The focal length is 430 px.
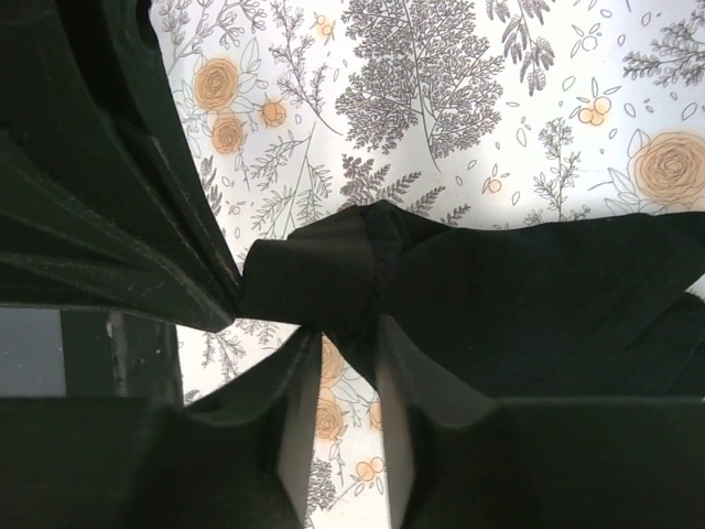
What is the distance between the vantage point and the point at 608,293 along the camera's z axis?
219 millimetres

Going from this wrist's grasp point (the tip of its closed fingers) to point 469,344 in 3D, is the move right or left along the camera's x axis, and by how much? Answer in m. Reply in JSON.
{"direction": "right", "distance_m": 0.065}

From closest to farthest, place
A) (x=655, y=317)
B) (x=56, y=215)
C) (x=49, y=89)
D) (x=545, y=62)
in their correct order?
(x=49, y=89) < (x=56, y=215) < (x=655, y=317) < (x=545, y=62)

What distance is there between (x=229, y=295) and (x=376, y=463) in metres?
0.205

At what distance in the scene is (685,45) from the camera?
230 mm

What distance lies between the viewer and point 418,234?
24.2 centimetres

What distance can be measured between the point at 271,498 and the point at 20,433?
0.042m

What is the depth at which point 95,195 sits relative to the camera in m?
0.069

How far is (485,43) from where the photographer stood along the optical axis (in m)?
0.262

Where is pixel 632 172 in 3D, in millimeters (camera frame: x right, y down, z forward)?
(155, -53, 237)

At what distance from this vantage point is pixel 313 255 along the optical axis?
13.0 centimetres

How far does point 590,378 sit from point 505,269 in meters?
0.072

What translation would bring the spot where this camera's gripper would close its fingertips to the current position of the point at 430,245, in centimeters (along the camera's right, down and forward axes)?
(4.2, -3.2, 7.9)

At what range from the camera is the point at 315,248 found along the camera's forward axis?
0.133 meters

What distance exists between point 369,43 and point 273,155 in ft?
0.324

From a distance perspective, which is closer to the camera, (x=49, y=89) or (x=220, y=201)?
(x=49, y=89)

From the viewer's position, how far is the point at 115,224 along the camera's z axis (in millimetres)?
77

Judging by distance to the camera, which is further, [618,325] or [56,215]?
[618,325]

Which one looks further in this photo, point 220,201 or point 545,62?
point 220,201

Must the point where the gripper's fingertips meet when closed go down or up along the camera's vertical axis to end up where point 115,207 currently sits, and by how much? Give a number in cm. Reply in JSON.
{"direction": "up", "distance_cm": 3.0}

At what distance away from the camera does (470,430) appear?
0.042 m

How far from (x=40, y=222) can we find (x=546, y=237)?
8.68 inches

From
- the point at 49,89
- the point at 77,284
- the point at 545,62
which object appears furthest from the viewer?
the point at 545,62

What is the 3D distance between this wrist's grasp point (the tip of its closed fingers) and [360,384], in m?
0.146

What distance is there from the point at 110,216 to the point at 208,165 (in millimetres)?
266

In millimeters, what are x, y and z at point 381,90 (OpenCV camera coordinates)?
(19, -117, 282)

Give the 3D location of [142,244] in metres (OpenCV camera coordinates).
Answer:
(-0.043, -0.005, 0.088)
